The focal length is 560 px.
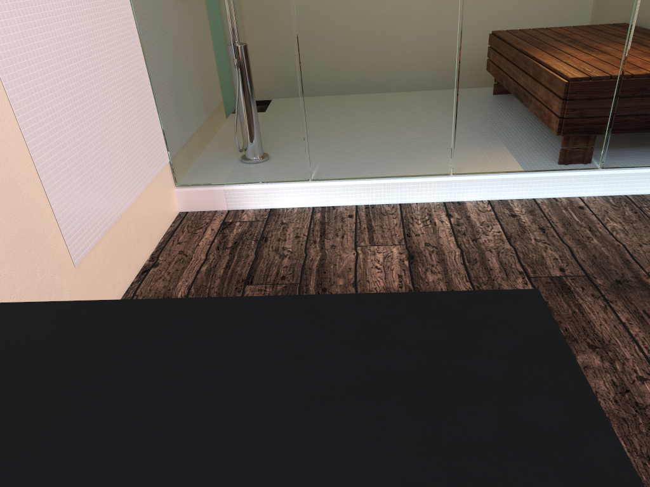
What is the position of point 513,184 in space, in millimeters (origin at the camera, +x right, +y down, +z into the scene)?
(899, -387, 2677)

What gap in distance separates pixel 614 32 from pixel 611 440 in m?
2.42

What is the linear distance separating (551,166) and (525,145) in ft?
0.57

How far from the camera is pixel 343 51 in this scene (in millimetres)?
2419

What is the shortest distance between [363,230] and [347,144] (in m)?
0.43

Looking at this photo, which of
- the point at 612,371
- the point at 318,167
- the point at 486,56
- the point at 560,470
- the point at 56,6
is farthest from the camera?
the point at 318,167

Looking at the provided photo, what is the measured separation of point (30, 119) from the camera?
160 centimetres

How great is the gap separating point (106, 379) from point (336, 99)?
7.26 feet

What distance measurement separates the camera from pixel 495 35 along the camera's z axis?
2.35 m

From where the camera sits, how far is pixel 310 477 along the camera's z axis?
0.40m

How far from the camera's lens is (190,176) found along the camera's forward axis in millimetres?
2761

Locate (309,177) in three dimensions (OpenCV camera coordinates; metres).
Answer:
(-0.08, -0.44, 2.81)

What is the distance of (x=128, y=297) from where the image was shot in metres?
2.14

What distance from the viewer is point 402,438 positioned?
419 mm

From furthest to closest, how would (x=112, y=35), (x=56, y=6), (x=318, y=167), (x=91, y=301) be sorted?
(x=318, y=167), (x=112, y=35), (x=56, y=6), (x=91, y=301)

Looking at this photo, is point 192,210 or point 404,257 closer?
point 404,257

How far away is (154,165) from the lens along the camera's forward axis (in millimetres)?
2526

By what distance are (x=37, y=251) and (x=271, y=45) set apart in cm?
135

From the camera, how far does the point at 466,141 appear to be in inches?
102

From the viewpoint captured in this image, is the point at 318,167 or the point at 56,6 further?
the point at 318,167

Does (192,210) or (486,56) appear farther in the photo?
(192,210)

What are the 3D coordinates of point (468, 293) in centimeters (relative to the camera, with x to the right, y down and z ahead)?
(15, 3, 58)

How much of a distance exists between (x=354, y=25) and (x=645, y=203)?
1.54m
